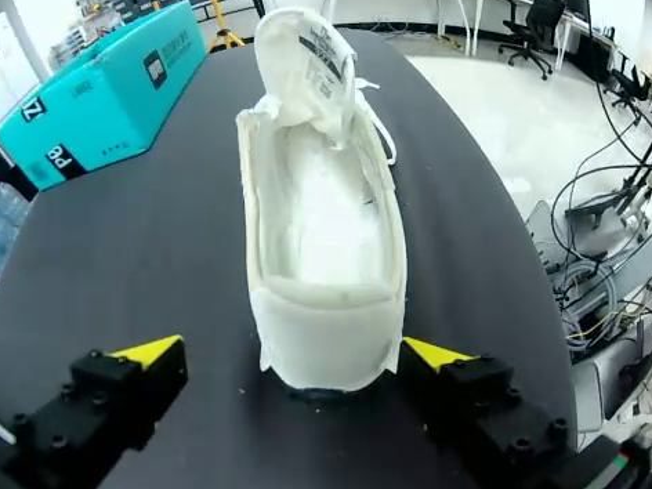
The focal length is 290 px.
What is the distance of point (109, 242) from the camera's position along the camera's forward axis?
25.1cm

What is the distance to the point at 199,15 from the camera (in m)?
2.03

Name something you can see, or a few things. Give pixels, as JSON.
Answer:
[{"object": "shoe", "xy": [325, 206]}]

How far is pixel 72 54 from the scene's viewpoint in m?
1.67

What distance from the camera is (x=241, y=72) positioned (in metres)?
0.44

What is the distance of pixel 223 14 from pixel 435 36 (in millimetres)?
2267

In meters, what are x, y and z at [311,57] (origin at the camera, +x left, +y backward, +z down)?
(0.005, -0.137, -0.103)

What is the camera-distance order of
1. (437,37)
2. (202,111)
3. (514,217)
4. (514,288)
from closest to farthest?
1. (514,288)
2. (514,217)
3. (202,111)
4. (437,37)

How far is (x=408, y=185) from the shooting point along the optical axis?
25.7 centimetres

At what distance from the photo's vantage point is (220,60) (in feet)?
1.65

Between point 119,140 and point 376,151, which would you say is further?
point 119,140

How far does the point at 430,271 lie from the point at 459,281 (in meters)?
0.03

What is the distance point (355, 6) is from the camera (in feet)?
7.37

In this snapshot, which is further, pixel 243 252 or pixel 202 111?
pixel 202 111

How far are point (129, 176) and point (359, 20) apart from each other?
10.346 ft

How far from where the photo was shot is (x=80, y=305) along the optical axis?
21.1 centimetres

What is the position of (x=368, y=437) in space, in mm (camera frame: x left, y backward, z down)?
(-30, -152, 120)

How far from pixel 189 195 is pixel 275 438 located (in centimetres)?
24.0
